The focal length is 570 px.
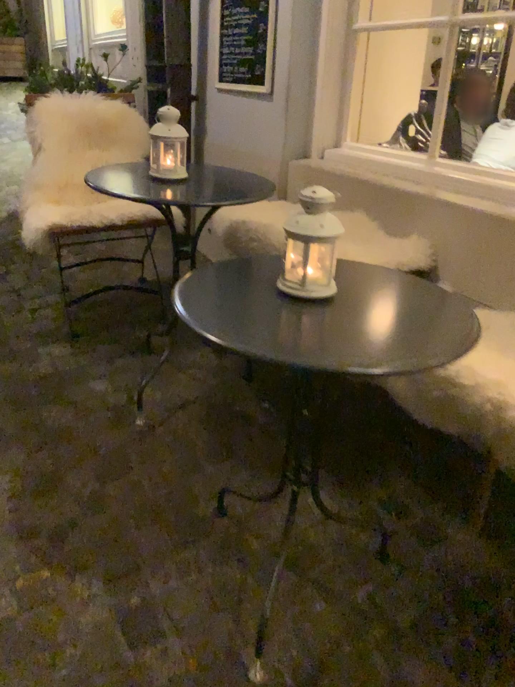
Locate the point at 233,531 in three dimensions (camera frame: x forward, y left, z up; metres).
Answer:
(1.52, 0.06, -0.52)

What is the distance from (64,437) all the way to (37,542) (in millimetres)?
429

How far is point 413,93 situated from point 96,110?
1.42 metres

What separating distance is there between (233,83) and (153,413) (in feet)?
5.47

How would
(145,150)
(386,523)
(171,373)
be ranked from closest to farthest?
1. (386,523)
2. (171,373)
3. (145,150)

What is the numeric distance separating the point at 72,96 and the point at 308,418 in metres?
1.90

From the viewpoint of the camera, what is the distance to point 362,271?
1.33 metres

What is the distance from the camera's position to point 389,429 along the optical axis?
6.30ft

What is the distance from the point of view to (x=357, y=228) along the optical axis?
202cm

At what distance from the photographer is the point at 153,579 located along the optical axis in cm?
141

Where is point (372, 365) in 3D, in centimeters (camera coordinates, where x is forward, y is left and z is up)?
(88, -18, -4)

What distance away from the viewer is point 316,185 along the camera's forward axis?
227 centimetres

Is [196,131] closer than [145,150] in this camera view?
No

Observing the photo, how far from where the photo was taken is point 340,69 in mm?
2344

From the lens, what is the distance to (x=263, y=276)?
122cm

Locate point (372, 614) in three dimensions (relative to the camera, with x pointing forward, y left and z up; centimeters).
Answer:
(136, -28, -66)

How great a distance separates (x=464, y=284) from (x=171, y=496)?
42.3 inches

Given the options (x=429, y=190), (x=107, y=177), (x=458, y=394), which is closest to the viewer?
(x=458, y=394)

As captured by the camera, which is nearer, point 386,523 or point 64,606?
point 64,606

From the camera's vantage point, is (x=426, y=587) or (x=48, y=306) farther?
(x=48, y=306)

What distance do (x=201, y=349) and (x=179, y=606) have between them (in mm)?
1198

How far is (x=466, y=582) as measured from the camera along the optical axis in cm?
143

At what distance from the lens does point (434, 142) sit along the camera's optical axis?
2.05 m
